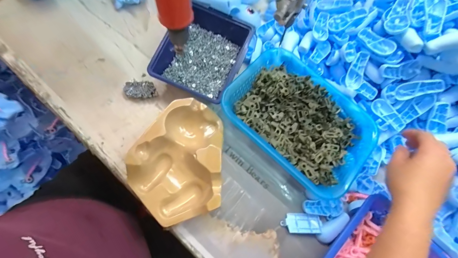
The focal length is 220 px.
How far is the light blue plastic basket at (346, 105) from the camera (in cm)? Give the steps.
Opposite edges: (244, 69), (359, 171)
Real span ≈ 28.1 cm
Span in pixels = √((359 - 244)² + (171 - 69)²) = 154 px
Distance from the camera = focal length · real span / span in pixels = 220 · 28.1 / 154 = 40.1 cm
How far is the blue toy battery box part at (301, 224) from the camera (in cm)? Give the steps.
Opposite edges: (280, 223), (321, 223)
Real span ≈ 7.1 cm
Span in pixels = 321 - 280 = 41 px
Distance from the camera = focal length · real span / span in pixels = 220 · 7.1 / 41 = 38.1 cm
